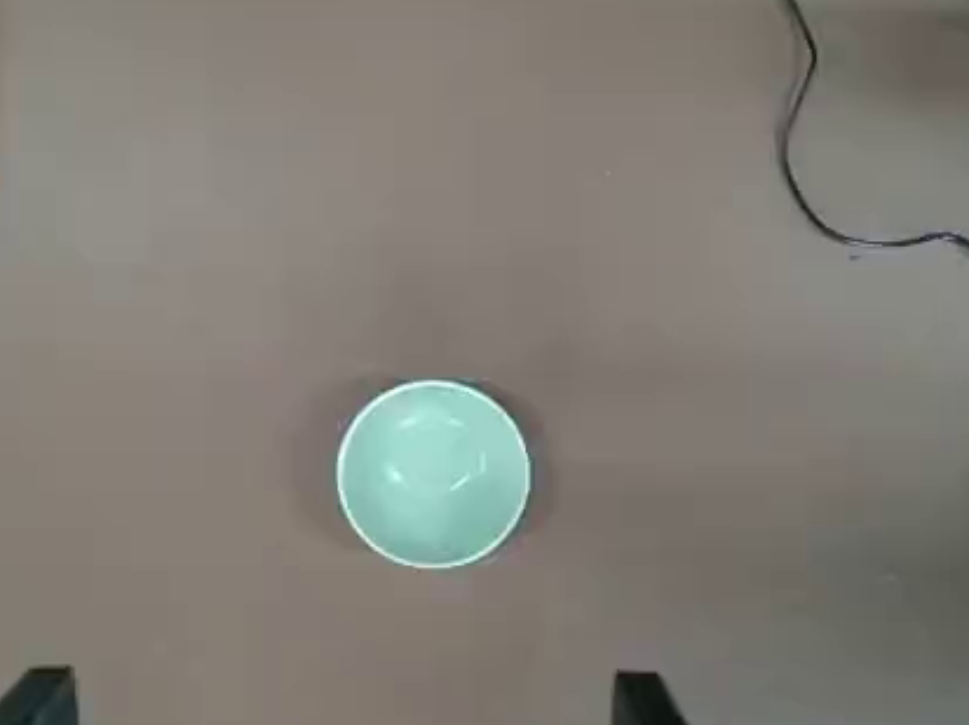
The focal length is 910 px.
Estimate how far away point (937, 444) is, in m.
0.616
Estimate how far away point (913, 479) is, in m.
0.619
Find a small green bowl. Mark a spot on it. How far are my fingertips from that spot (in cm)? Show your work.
Where the fingertips would meet: at (350, 686), depth ≈ 15.6 cm
Small green bowl: at (432, 458), depth ≈ 61.6 cm
Forward = object depth - fingertip depth = 61.6 - 15.6 = 46.0 cm
Right of the fingertips ≈ 3.2 cm
Down from the fingertips ≈ -0.5 cm
Total distance = √(forward² + right² + down²) = √(46.0² + 3.2² + (-0.5)²) = 46.1 cm
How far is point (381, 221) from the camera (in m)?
0.607
